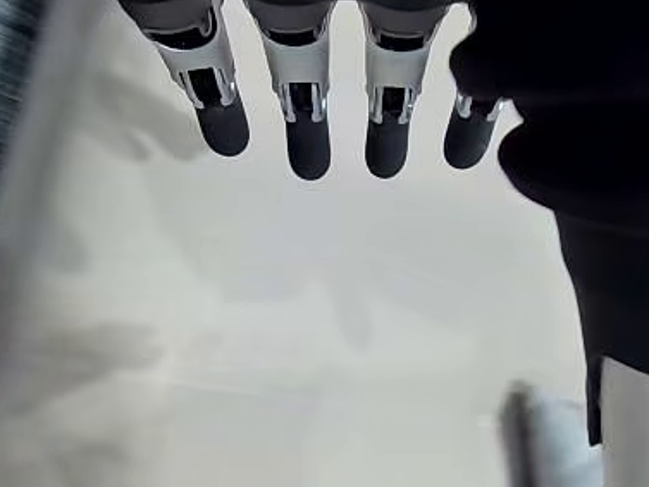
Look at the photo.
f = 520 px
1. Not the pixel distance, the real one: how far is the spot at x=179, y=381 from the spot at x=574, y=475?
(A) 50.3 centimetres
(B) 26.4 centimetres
B
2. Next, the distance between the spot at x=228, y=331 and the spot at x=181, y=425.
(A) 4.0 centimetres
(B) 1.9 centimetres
A
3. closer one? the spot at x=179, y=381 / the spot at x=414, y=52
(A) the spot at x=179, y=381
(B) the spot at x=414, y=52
B
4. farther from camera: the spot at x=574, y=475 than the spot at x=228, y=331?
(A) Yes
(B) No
A
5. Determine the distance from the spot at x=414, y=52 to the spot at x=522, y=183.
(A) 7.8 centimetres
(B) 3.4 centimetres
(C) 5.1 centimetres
A
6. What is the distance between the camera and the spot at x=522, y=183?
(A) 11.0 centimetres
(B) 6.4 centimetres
B
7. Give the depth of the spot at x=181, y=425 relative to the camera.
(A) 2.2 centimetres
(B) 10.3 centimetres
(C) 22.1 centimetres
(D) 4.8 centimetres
C
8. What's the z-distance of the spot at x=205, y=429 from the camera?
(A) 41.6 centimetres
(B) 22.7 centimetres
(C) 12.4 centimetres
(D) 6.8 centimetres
B
